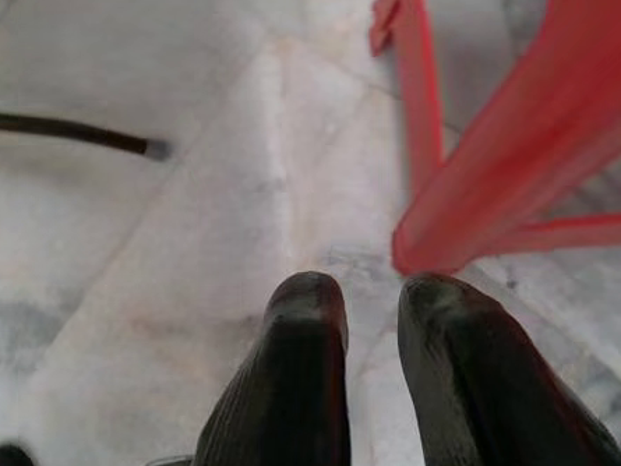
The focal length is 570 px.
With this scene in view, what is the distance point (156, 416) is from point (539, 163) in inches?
19.17

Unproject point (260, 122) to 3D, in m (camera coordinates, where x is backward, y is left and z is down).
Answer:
(-0.718, 0.065, -0.141)

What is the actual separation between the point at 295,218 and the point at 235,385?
62.5 cm

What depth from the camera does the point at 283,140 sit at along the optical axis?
71.3cm

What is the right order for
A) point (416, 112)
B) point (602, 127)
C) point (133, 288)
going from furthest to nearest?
point (133, 288)
point (416, 112)
point (602, 127)

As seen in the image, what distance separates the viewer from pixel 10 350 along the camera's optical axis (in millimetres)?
648

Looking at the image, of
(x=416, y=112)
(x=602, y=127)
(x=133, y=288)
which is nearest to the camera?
(x=602, y=127)

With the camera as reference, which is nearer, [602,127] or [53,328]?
[602,127]

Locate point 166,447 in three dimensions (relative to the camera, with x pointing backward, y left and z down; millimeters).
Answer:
(-628, 165, 245)

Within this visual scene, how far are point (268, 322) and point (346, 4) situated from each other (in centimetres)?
74.5

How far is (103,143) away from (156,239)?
12.9 cm

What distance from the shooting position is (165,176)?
0.699m

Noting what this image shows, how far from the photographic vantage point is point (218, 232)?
2.247 feet

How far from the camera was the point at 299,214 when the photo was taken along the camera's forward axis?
693 millimetres

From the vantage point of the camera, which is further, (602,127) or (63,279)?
(63,279)

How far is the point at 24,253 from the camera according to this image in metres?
0.674

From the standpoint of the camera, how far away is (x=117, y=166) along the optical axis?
701 millimetres

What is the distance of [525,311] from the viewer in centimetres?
67.8

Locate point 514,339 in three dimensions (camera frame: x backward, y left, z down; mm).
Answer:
(-71, -26, 13)

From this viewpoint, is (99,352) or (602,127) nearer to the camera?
(602,127)

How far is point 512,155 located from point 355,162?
12.31 inches

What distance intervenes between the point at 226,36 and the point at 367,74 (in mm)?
193

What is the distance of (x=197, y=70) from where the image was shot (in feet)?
2.409
